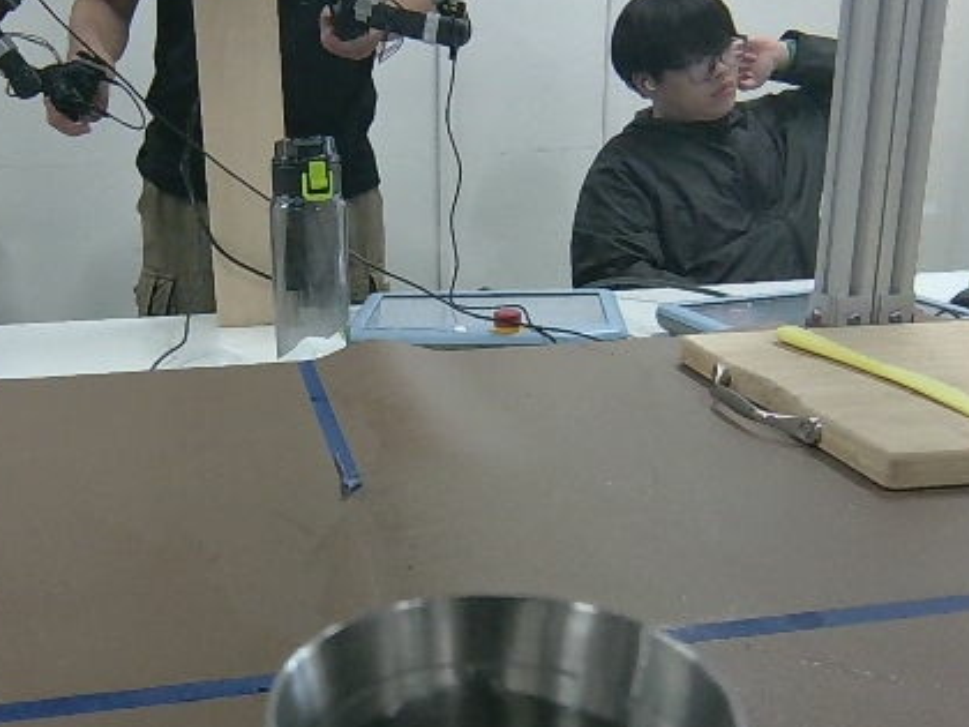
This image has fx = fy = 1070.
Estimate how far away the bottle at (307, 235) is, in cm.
93.5
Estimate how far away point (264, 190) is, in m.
1.285
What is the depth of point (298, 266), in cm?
95.2
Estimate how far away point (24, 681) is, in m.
0.338
